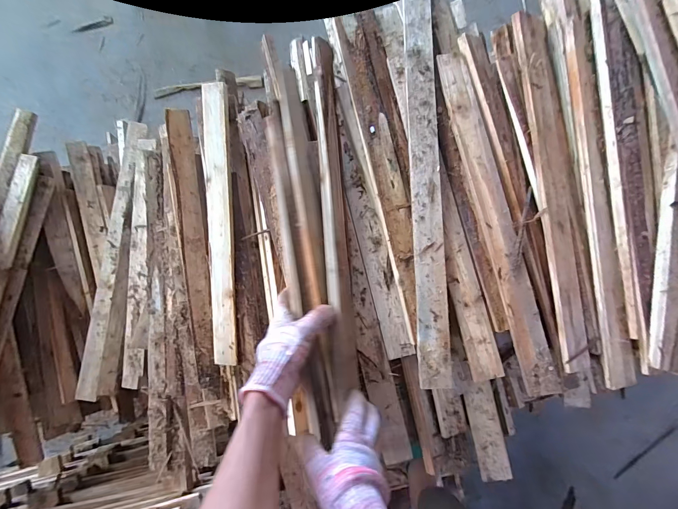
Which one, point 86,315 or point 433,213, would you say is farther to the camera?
point 86,315

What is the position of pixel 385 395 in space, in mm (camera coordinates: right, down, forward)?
(67, 204, 483)

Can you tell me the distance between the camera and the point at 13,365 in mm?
692

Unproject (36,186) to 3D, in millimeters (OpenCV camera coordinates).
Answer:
(-632, -142, 695)

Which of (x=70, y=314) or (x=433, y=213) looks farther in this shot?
(x=70, y=314)

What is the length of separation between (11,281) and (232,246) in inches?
19.37

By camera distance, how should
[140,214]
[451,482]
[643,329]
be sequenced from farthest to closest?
[451,482] → [140,214] → [643,329]

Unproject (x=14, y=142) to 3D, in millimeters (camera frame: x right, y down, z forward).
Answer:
(-665, -229, 682)

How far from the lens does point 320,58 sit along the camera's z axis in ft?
1.593

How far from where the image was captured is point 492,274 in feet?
1.528

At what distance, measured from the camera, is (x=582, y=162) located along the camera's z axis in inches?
18.04

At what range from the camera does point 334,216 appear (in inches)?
18.30

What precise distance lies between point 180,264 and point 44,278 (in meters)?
0.357

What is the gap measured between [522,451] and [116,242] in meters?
1.549

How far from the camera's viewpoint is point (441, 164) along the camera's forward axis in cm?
49.3

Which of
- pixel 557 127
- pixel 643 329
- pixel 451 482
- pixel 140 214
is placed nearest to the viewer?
pixel 643 329

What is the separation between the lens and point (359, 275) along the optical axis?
19.50 inches

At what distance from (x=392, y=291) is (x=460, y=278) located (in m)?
0.097

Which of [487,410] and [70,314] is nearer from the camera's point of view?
[487,410]

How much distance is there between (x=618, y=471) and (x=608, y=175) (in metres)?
1.409

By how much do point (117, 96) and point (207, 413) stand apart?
149.2 centimetres

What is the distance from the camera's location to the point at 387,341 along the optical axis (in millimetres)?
486

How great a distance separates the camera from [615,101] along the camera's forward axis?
17.42 inches
